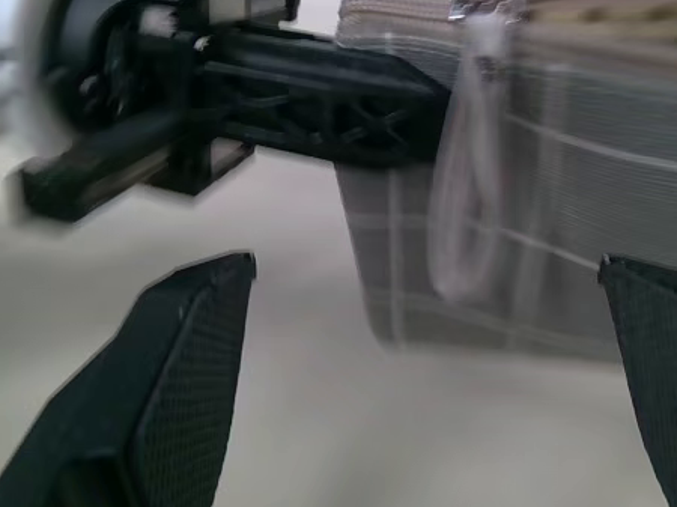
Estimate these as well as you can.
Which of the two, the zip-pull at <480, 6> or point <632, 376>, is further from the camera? The zip-pull at <480, 6>
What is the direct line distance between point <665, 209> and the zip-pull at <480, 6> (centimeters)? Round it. 6 cm
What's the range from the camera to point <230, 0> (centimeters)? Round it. 15 cm
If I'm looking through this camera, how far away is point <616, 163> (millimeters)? 129 mm
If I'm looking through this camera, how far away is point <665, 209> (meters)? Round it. 0.13 m
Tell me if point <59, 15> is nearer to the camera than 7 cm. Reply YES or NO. NO
